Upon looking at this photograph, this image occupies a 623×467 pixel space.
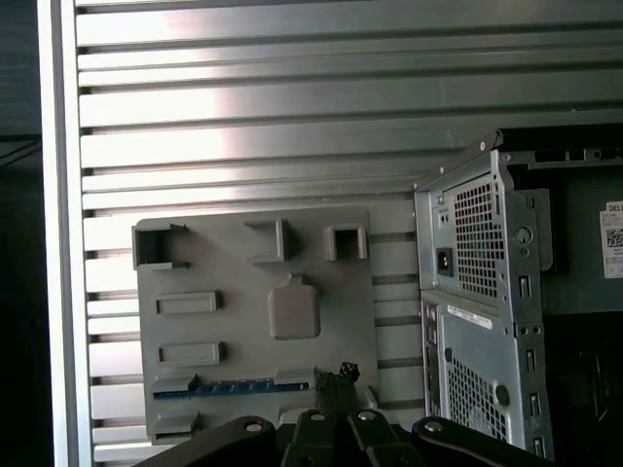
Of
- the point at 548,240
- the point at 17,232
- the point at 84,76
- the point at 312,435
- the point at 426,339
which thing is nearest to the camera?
the point at 312,435

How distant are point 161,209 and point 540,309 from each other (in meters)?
0.319

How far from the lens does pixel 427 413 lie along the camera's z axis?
35.0 cm

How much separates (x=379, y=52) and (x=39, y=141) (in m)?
1.228

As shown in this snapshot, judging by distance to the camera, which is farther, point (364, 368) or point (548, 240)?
point (364, 368)

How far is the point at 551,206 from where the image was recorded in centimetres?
20.1

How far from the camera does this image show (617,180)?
8.39 inches

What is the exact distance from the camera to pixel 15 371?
1.175m

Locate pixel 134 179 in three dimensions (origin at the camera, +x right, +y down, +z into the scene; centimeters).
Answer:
(-16.9, -5.7, 36.9)

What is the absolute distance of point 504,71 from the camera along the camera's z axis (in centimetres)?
37.5

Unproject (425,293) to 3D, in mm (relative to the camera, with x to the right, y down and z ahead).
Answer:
(104, 49, 345)

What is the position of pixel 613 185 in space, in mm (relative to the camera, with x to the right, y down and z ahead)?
(170, -30, 213)

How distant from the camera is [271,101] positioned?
1.220ft

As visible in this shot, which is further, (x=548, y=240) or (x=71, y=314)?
(x=71, y=314)

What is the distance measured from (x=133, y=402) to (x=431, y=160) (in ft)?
1.200

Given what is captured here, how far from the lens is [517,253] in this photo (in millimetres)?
198

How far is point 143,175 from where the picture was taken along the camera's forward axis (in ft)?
1.212

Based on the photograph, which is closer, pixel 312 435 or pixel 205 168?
pixel 312 435

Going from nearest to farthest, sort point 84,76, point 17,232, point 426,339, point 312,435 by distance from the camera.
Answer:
point 312,435 → point 426,339 → point 84,76 → point 17,232

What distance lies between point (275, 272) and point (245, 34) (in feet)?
0.766

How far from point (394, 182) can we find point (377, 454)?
30.6 cm

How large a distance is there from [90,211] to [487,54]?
1.367 feet

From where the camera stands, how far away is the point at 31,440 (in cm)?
116.6
